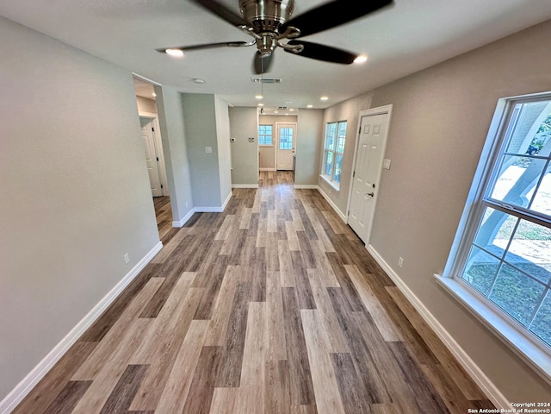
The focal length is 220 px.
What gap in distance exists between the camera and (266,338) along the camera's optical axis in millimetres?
1893

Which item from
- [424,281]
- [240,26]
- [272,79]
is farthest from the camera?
[272,79]

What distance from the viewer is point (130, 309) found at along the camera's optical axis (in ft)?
7.13

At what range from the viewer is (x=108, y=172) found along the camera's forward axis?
218 cm

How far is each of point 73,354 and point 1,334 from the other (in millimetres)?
568

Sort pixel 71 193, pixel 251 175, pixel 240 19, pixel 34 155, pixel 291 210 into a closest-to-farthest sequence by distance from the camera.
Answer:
pixel 240 19
pixel 34 155
pixel 71 193
pixel 291 210
pixel 251 175

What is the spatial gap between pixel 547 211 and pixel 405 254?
1278 millimetres

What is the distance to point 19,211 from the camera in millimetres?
1408

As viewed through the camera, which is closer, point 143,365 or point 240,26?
point 240,26

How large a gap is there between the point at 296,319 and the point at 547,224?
6.22 feet

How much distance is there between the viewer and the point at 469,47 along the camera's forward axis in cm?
157

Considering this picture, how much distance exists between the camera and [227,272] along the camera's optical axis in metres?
2.79

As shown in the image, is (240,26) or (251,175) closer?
(240,26)

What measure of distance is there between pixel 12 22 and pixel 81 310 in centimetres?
213

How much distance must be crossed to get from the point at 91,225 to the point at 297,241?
2656 mm

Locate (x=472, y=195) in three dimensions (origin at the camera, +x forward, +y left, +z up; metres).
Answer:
(1.66, -1.52, 0.09)

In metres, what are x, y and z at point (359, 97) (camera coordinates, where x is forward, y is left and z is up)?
(3.78, -1.47, 1.93)

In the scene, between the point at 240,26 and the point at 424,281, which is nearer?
the point at 240,26

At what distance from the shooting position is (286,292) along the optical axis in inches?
96.2

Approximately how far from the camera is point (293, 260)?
3049mm

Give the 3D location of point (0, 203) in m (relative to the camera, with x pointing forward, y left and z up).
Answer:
(1.30, 1.67, 0.02)

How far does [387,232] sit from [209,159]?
3.47 metres

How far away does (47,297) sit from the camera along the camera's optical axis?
160 centimetres
